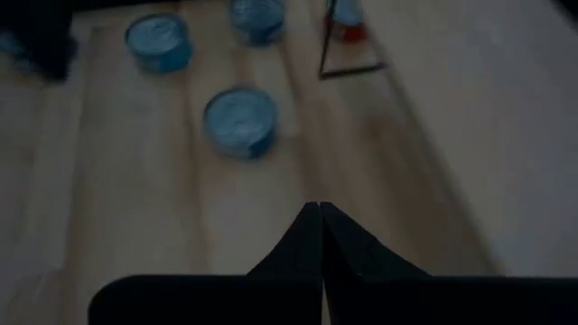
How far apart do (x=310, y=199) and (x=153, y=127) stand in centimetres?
22.3

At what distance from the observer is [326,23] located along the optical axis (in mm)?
492

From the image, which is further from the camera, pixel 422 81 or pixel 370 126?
pixel 370 126

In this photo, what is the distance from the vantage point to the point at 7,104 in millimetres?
387

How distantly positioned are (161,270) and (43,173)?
0.191m

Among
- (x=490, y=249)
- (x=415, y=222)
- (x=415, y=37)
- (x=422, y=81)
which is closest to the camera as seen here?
(x=490, y=249)

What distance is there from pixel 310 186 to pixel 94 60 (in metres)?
0.373

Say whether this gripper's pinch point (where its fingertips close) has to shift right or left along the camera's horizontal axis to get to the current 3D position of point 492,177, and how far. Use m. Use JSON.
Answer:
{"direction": "right", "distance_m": 0.127}

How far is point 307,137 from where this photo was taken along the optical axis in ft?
1.250

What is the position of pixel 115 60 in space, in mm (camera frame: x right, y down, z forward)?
(-262, -155, 434)

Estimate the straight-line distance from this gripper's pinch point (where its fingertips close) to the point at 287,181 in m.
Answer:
0.241

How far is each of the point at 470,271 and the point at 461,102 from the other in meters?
0.190

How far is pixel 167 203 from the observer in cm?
33.0

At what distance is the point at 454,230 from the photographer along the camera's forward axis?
0.329 metres

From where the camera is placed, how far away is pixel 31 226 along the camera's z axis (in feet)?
1.020

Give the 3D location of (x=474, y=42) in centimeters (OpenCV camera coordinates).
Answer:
(16.9, -11.2, 26.6)

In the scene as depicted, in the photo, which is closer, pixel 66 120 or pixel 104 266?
pixel 104 266

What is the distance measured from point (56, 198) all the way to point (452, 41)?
44.4 cm

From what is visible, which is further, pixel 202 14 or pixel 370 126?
pixel 202 14

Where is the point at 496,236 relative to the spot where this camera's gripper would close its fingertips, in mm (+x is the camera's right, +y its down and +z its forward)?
(116, 26, 69)

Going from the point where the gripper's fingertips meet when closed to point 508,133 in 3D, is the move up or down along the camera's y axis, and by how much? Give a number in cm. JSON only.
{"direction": "up", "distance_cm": 4.2}

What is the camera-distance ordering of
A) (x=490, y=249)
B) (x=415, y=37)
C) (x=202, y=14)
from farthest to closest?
(x=202, y=14) > (x=415, y=37) > (x=490, y=249)

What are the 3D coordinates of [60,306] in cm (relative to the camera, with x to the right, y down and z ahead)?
(-21.9, 13.6, 27.6)

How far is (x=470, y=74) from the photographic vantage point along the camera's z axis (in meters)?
0.246

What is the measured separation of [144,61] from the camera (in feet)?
1.331

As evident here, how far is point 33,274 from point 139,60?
0.938 ft

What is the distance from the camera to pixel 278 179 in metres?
0.351
